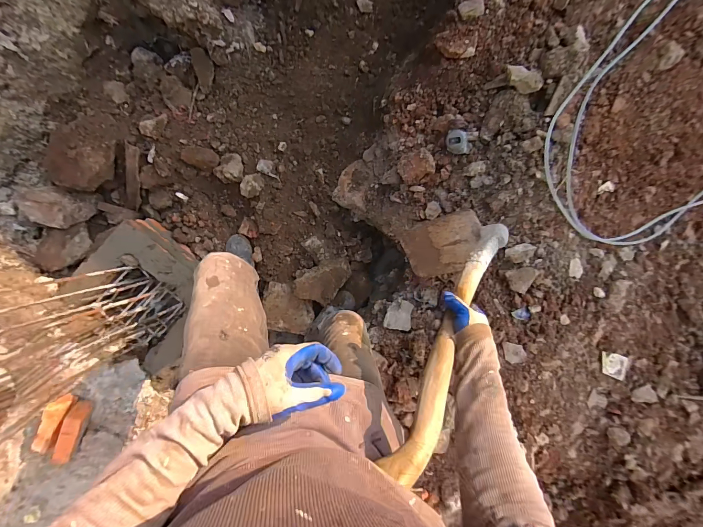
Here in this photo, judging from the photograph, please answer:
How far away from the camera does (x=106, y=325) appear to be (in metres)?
1.08

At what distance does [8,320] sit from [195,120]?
826 mm

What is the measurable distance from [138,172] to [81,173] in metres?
0.16

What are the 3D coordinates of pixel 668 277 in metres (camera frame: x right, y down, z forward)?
(0.928, 0.041, 0.962)

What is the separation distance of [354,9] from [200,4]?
47.4 centimetres

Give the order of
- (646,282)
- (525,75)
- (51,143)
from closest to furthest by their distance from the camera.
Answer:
(525,75), (646,282), (51,143)

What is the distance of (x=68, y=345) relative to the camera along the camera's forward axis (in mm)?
1019

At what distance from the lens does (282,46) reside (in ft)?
3.46

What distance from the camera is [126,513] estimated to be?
30.6 cm

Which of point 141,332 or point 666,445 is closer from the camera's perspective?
point 666,445

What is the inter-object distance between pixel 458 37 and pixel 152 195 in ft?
3.45

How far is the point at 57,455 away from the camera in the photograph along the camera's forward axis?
0.94 m

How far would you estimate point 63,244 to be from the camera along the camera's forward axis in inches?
43.64

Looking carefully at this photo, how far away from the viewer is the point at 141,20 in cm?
101.6

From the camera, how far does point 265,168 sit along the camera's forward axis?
1.15m

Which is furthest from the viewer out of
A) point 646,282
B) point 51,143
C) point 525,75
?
point 51,143

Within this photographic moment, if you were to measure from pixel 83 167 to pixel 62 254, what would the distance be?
0.30 metres

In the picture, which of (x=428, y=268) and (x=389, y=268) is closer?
(x=428, y=268)

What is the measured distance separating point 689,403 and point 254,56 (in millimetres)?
1579

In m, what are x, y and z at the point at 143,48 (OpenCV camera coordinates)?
(-0.673, -0.695, 1.064)

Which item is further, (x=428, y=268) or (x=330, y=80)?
(x=330, y=80)

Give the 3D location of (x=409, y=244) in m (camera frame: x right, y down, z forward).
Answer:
(0.152, -0.051, 0.859)

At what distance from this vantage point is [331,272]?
117.7 cm
